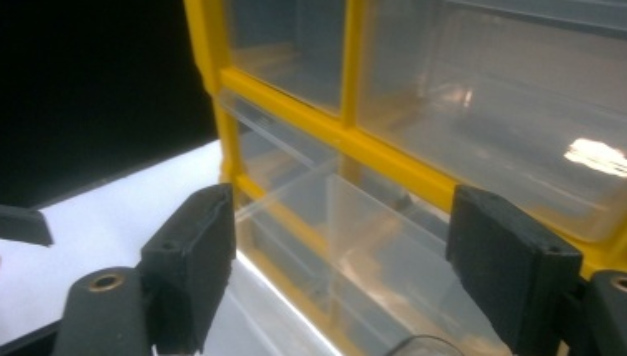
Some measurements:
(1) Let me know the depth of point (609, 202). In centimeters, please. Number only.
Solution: 11.9
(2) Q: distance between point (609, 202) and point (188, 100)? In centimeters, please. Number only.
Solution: 51.9
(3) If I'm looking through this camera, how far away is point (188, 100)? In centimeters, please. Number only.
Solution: 53.6
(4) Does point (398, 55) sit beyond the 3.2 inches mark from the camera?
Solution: yes
